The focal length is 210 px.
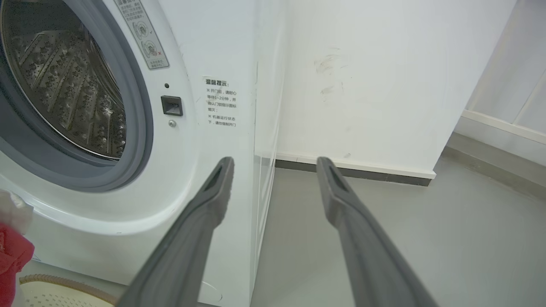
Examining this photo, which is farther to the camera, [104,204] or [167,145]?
[104,204]

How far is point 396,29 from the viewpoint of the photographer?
66.2 cm

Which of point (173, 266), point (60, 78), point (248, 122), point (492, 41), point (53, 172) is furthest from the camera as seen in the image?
point (492, 41)

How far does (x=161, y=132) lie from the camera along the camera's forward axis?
26.6 cm

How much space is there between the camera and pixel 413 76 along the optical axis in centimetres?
72.2

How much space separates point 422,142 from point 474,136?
2.623ft

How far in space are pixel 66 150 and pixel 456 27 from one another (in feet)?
3.536

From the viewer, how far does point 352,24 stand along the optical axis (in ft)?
2.211

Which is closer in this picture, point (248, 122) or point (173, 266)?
point (173, 266)

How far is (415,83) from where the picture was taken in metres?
0.731

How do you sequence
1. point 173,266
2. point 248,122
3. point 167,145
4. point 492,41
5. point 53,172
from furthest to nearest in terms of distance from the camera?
point 492,41
point 53,172
point 167,145
point 248,122
point 173,266

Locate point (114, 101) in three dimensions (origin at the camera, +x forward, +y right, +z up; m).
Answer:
(0.661, -0.504, 0.159)

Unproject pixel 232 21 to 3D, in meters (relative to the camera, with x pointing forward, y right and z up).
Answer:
(0.175, -0.033, 0.108)

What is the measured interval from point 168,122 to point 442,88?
0.884m

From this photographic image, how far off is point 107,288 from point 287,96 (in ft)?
2.528

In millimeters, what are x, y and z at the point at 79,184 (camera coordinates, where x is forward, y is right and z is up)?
(339, -320, -55)

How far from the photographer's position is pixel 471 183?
3.174 ft

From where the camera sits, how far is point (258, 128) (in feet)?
0.805

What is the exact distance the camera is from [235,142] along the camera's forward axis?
23.5cm

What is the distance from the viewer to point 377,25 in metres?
0.665

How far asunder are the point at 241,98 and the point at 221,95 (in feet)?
0.068

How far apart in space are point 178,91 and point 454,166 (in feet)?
4.493

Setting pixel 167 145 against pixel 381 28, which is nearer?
pixel 167 145
